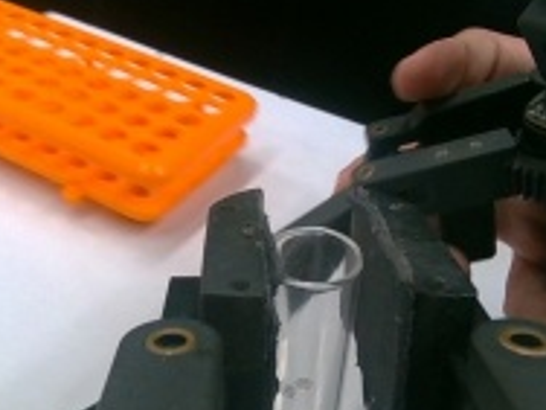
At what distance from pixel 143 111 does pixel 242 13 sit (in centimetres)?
83.2

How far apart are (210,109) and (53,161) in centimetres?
10.2

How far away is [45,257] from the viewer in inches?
13.11

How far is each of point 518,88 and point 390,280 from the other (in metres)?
0.148

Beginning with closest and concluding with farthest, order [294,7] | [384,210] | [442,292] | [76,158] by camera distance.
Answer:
[442,292] < [384,210] < [76,158] < [294,7]

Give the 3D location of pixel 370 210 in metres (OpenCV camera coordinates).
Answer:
(0.016, 0.001, 0.108)

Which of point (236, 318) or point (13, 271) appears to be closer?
point (236, 318)

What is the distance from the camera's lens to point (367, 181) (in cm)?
19.9

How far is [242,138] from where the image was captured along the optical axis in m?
0.427

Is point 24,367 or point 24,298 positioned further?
point 24,298

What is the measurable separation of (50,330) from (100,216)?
9.1 centimetres

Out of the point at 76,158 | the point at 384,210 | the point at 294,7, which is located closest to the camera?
the point at 384,210

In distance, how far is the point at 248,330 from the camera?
0.267ft

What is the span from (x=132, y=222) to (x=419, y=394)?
30.2 centimetres

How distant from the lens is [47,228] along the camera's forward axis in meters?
0.352

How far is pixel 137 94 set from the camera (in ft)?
1.304

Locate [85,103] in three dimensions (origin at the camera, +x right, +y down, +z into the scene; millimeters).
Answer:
(-113, -61, 375)

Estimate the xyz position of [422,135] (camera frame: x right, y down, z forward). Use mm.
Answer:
(51, -24, 223)

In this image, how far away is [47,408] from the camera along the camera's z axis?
259 millimetres

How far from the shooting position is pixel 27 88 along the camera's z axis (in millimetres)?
378

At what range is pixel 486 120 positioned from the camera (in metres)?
0.216

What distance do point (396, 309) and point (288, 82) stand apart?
109.4cm
